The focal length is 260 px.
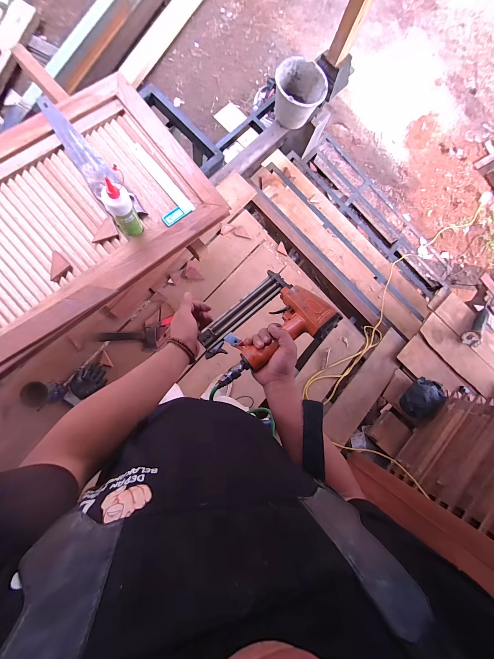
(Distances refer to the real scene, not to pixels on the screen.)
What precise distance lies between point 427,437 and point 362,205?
1752 millimetres

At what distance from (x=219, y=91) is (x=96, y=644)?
2.721 meters

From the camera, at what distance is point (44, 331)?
76.5 centimetres

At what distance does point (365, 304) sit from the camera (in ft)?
5.341

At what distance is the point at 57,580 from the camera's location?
15.1 cm

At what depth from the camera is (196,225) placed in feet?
2.858

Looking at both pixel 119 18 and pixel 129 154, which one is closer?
pixel 129 154

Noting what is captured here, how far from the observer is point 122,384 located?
0.397m

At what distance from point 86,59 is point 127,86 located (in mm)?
1443

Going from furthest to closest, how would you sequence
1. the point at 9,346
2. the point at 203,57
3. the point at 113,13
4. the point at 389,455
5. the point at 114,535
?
the point at 203,57 > the point at 113,13 > the point at 389,455 > the point at 9,346 > the point at 114,535

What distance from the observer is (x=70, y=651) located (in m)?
0.127

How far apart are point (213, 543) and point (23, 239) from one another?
1015 mm

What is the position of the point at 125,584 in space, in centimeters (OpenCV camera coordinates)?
(-7.0, 14.6, 14.7)

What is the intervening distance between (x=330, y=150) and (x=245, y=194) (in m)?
1.110

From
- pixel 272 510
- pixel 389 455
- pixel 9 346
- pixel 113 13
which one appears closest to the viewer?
pixel 272 510

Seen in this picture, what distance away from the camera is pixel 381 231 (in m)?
2.086

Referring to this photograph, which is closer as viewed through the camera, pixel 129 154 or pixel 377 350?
pixel 129 154

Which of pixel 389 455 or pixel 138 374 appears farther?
pixel 389 455

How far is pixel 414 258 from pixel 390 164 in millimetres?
795

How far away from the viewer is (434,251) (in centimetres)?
215.4

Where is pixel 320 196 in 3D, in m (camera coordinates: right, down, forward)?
(0.516, -0.934, 1.804)

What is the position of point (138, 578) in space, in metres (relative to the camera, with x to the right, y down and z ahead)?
(-0.063, 0.146, 0.151)

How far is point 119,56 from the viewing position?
1.850m
